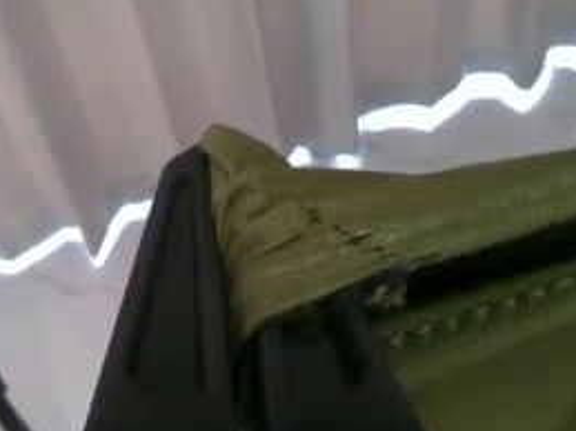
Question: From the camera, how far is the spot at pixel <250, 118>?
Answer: 1427 mm.

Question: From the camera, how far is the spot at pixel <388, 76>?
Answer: 1552 mm.

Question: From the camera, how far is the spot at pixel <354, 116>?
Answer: 1498 mm.

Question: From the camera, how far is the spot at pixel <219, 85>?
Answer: 1384 mm.

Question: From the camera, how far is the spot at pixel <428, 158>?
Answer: 1555 mm.

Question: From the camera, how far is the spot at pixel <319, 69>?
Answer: 1426 mm.

